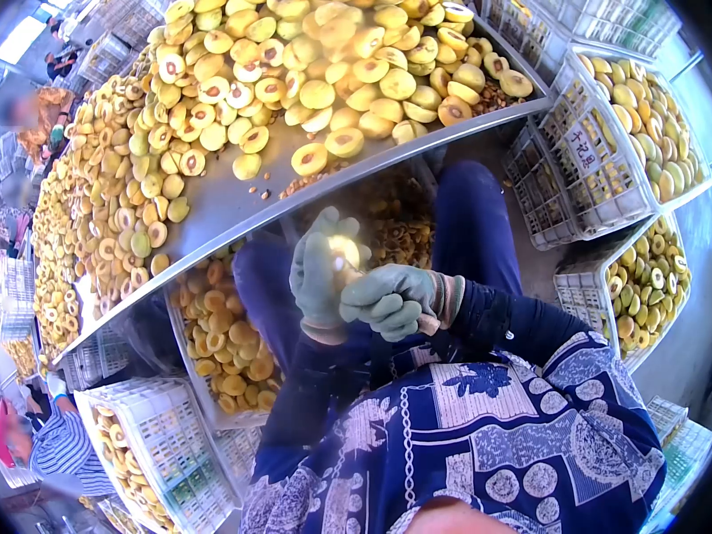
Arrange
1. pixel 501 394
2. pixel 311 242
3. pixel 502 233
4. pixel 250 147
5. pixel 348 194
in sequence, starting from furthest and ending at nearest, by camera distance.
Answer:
1. pixel 348 194
2. pixel 250 147
3. pixel 502 233
4. pixel 311 242
5. pixel 501 394

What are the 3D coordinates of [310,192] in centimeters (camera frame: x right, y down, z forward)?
(-7.2, -11.8, 41.9)

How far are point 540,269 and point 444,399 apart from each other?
2.484 ft

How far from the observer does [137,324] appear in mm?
796

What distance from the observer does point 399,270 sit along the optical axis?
282 mm

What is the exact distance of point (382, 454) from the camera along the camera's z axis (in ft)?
0.643

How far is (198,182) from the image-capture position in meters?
0.533

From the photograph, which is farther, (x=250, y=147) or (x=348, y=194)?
(x=348, y=194)

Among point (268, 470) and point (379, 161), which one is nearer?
point (268, 470)

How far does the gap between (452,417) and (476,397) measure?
29 millimetres

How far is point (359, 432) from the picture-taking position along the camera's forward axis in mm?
233

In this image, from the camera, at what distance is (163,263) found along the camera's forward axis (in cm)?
50.2

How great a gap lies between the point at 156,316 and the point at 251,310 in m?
0.714

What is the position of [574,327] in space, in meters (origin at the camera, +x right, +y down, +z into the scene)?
(0.260, 0.071, 0.240)

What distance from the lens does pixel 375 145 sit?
453mm

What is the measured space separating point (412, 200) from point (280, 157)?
1.119 feet

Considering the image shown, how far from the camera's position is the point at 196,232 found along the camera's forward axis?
51.2 cm

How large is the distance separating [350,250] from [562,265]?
0.802 m

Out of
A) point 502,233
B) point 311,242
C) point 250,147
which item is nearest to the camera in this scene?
point 311,242

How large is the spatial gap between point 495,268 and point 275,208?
356 mm

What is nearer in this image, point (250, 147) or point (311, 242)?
point (311, 242)

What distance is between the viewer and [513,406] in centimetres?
20.1

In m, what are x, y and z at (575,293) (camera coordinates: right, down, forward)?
(0.676, 0.081, 0.632)
